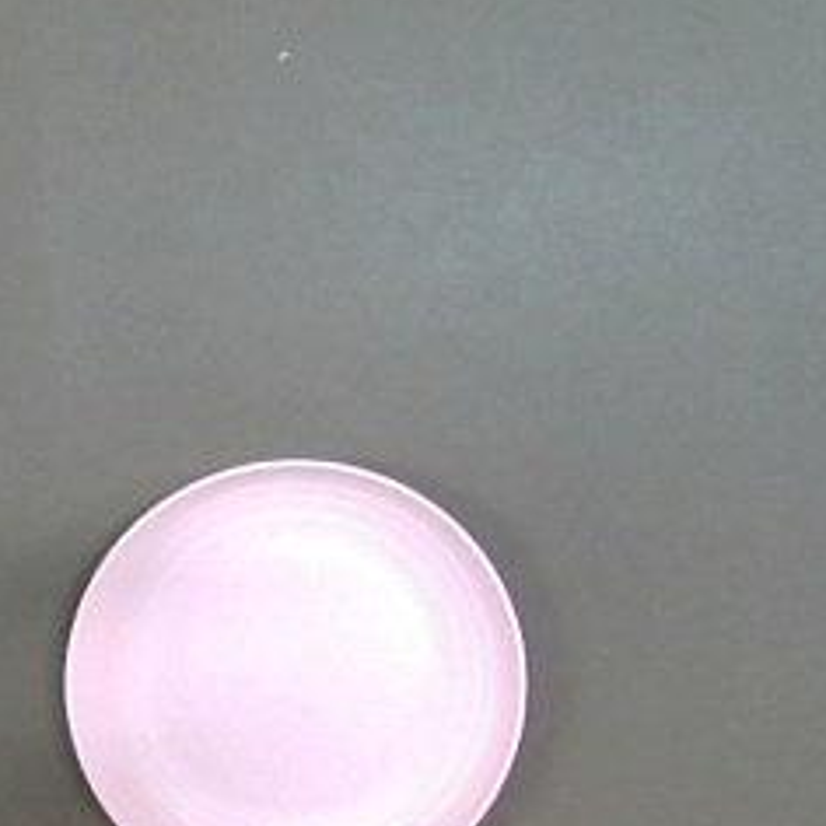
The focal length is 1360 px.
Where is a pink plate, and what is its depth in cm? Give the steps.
Location: (295, 659)
Edges: (68, 686), (523, 686)
Apparent size = 523 - 68 = 455 px
Real size ~ 19.6 cm
Depth = focal length * real size / apparent size = 1360 * 19.6 / 455 = 58.6 cm
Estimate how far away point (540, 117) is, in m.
0.566
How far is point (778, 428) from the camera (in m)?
0.585
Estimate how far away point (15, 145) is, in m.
0.569
